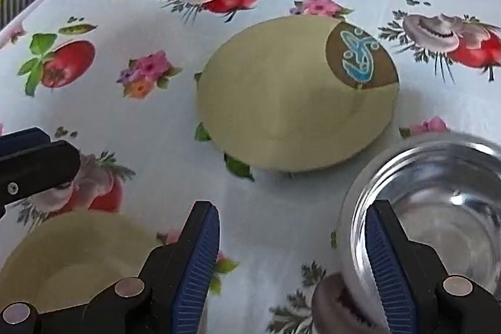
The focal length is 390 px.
Going by the photo, to move the tan plate at [301, 91] to where the metal bowl at [461, 195] is, would you go right or left? Right
Say whether the tan plate at [301, 91] appears up or down from the metal bowl at [461, 195] in the image. Up
Is the tan plate at [301, 91] narrower than a width of 9cm? True or false? False
